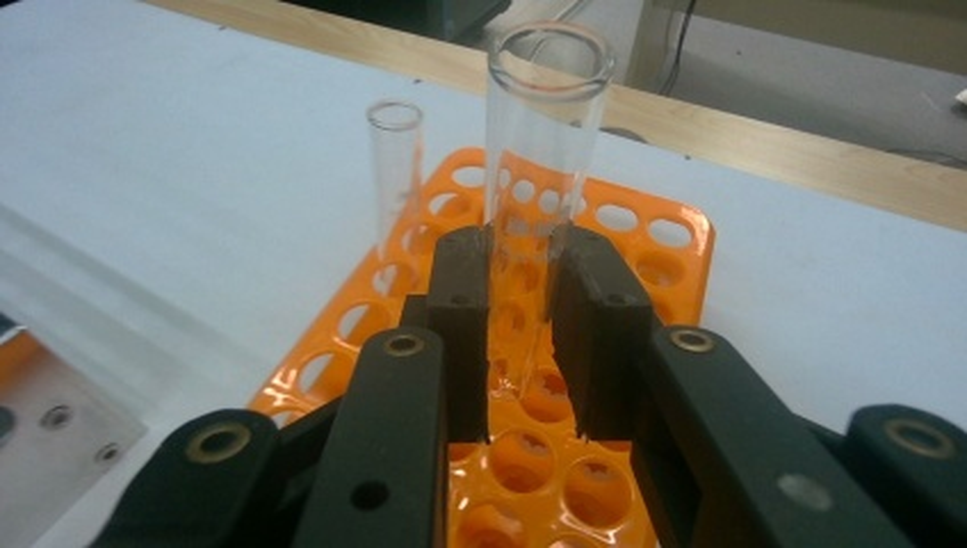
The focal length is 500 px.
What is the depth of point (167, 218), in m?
0.277
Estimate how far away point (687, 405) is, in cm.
6.1
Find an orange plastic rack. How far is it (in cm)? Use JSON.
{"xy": [541, 485], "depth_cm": 14.3}
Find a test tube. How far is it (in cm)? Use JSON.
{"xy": [393, 117], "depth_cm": 14.0}
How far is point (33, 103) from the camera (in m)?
0.350
